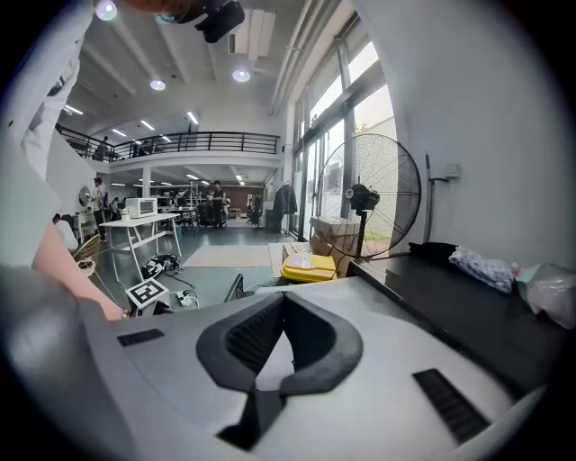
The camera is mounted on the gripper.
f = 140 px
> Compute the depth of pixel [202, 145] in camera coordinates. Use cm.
458.8 centimetres
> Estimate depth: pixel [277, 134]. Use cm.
516.0 centimetres
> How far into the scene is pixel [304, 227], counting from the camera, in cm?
372.5 centimetres
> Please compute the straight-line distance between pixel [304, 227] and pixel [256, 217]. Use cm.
231.0 centimetres
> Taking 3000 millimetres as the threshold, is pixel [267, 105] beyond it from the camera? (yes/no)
yes
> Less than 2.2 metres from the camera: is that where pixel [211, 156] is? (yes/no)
no
